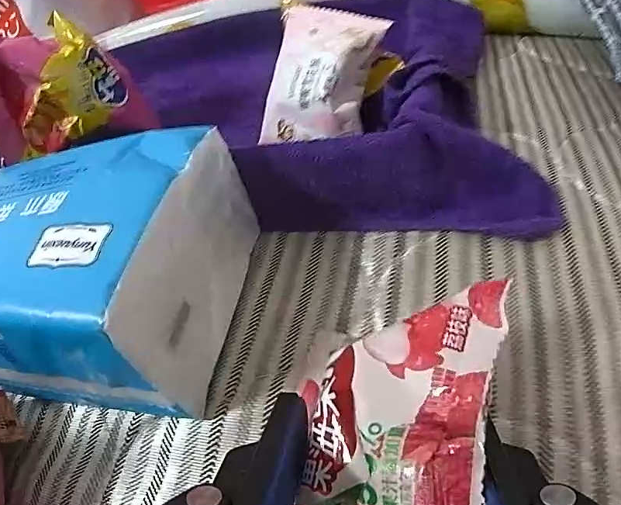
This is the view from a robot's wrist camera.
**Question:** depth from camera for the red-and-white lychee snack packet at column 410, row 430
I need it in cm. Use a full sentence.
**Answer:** The red-and-white lychee snack packet at column 410, row 430 lies at roughly 8.9 cm from the camera.

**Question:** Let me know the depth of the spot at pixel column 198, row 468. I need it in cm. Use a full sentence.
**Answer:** The spot at pixel column 198, row 468 lies at roughly 12.9 cm from the camera.

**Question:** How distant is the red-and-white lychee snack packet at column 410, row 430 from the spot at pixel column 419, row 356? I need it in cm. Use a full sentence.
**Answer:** The distance from the spot at pixel column 419, row 356 to the red-and-white lychee snack packet at column 410, row 430 is 1.6 cm.

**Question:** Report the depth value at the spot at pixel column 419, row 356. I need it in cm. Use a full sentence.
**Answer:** In camera coordinates, the spot at pixel column 419, row 356 has a depth of 9.7 cm.

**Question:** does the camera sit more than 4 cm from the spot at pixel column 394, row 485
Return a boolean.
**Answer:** True

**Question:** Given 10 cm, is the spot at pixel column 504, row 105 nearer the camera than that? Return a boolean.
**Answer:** False

